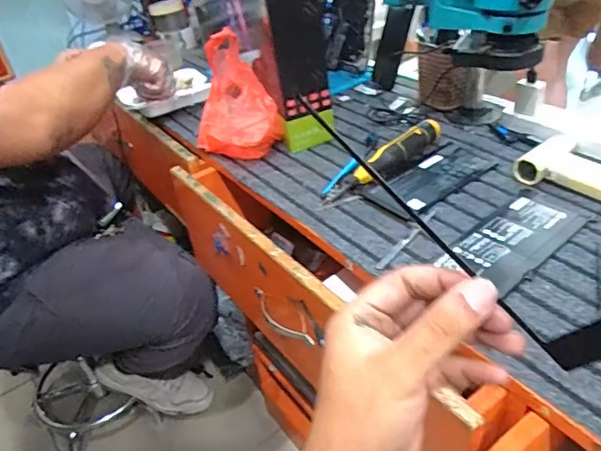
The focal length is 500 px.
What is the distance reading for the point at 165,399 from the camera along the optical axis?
4.066 feet

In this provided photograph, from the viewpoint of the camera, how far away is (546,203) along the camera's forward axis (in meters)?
0.628

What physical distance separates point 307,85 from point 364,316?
55.1 cm

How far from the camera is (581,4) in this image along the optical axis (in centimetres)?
152.0

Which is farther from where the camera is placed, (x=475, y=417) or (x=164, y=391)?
(x=164, y=391)

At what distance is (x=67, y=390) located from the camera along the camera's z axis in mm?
1343

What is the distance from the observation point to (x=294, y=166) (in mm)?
785

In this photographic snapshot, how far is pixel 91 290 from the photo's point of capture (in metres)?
0.965

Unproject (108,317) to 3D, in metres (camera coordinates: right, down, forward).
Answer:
(-0.388, 0.186, 1.021)

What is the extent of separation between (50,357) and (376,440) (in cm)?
96.2

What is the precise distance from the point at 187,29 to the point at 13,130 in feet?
2.570

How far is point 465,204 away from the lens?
64.8 centimetres

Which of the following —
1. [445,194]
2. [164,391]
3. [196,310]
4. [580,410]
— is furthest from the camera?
[164,391]

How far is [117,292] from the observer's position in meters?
1.016

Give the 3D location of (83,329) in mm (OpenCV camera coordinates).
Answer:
(-426, 204, 990)

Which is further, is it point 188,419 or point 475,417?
point 188,419

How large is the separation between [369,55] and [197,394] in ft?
2.959

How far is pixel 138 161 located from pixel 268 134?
538mm

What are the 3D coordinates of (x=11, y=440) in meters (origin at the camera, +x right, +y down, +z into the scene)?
(-0.785, 0.584, 1.369)

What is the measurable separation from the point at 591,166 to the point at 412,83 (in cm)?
40.8

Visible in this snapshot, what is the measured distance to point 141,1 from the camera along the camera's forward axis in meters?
1.523

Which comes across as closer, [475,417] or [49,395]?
[475,417]

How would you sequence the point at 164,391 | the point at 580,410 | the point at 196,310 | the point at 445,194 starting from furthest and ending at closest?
the point at 164,391 > the point at 196,310 > the point at 445,194 > the point at 580,410
